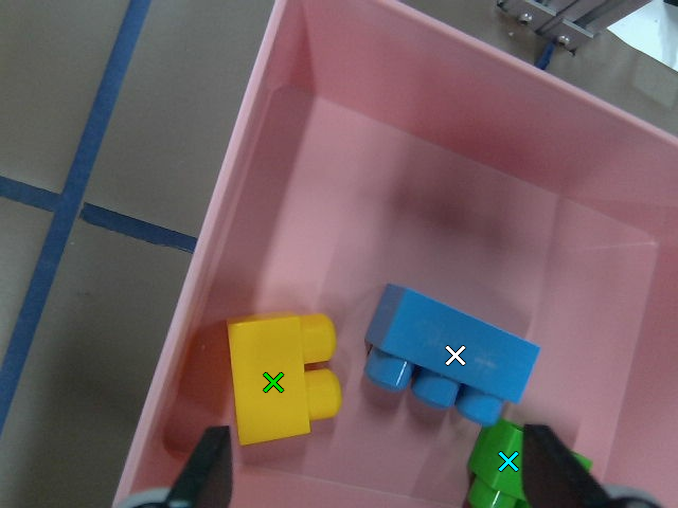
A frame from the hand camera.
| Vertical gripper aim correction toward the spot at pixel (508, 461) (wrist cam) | down |
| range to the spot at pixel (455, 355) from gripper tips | 13.3 centimetres |
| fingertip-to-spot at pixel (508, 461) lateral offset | right 8.6 centimetres |
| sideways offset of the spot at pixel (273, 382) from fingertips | left 4.9 centimetres |
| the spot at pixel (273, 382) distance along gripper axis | 9.5 centimetres |
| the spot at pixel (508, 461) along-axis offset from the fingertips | 12.5 centimetres |
